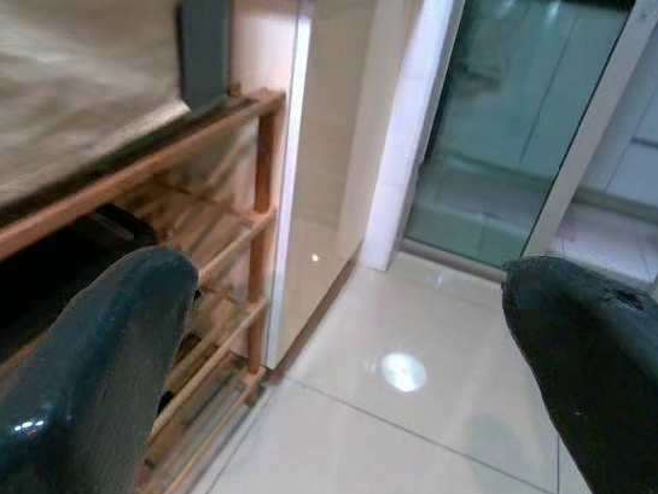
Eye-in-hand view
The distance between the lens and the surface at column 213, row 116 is fifty-six centimetres.
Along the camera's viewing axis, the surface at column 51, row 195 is thirty-seven centimetres out.
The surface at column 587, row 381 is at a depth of eight centimetres.
